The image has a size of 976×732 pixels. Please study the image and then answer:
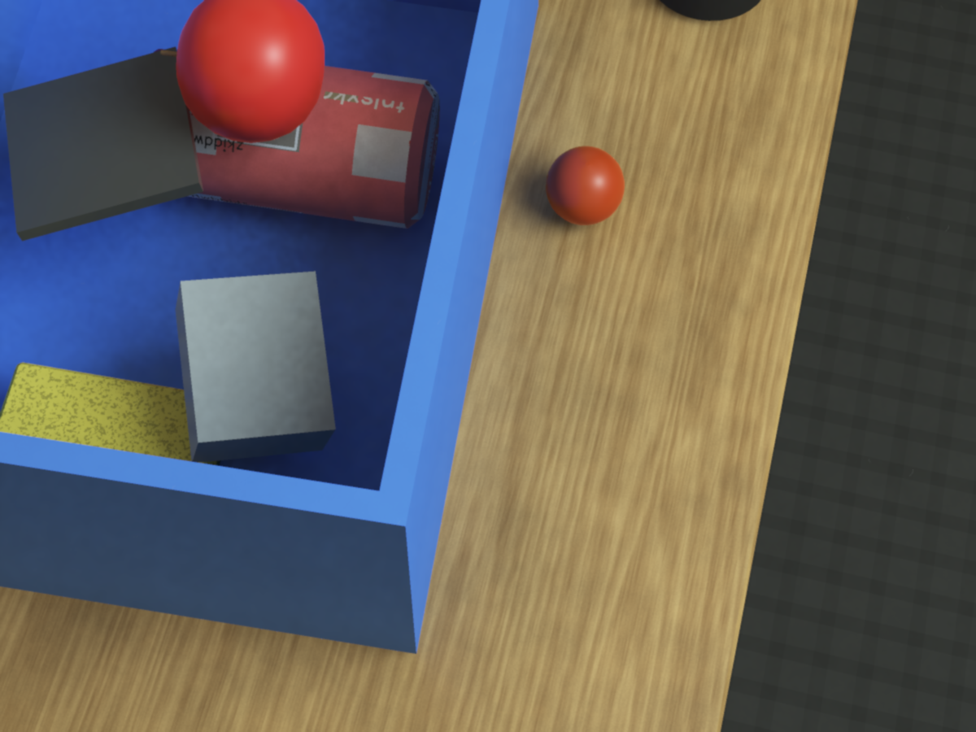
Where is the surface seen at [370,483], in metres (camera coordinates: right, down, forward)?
(-0.060, 0.060, 0.868)

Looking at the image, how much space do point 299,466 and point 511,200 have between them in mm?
196

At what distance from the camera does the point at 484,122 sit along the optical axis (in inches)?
30.18

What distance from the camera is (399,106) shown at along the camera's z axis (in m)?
0.88

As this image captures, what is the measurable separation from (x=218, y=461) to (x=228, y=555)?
0.13 metres

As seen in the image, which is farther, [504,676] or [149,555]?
[504,676]

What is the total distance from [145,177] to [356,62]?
0.624ft

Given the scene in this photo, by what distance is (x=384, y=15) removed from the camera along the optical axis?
3.284 ft

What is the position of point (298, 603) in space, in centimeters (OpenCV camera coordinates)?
(-8.7, 11.0, 79.0)

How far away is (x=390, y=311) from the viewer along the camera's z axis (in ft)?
2.99

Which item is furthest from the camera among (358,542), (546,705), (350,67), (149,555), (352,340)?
(350,67)

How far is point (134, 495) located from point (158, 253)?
0.845 ft

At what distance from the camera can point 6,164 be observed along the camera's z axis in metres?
0.95

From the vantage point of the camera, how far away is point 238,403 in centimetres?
79.6

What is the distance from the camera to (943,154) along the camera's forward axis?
202.7 centimetres

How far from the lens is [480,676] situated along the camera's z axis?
2.712ft

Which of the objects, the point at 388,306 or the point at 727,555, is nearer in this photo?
the point at 727,555
